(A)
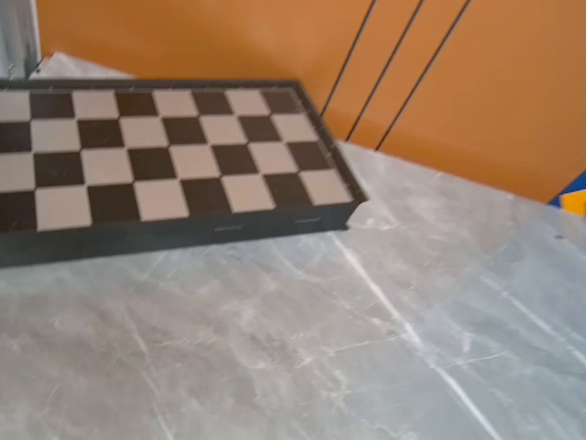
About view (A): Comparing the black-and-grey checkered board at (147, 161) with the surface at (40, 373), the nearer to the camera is the surface at (40, 373).
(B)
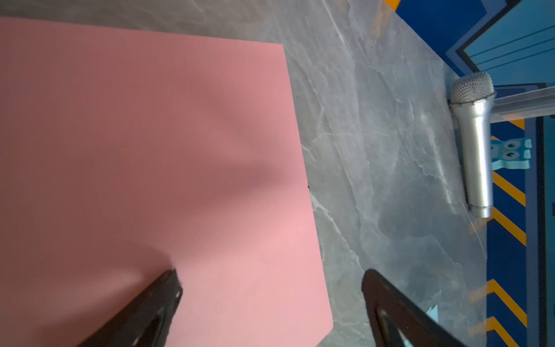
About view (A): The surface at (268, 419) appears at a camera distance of 0.272 m.
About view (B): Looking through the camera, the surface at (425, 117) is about 0.265 m away.
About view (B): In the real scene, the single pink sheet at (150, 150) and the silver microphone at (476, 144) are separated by 0.440 m, point to point.
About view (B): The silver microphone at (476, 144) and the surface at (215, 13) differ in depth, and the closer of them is the surface at (215, 13).
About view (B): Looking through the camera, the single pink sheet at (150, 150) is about 0.094 m away.
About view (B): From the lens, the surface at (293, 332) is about 0.139 m away.
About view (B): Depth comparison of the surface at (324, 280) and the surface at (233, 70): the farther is the surface at (324, 280).
